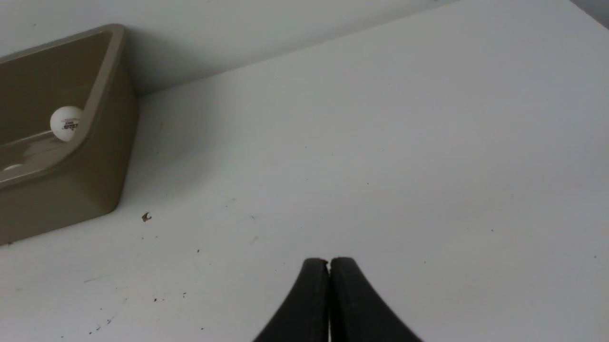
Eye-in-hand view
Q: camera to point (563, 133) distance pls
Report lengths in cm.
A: 35 centimetres
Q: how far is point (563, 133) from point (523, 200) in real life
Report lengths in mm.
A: 78 millimetres
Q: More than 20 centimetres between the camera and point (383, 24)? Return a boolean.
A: true
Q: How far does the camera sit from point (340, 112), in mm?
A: 424 millimetres
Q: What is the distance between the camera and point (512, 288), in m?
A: 0.27 metres
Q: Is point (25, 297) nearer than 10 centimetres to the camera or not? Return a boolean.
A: false
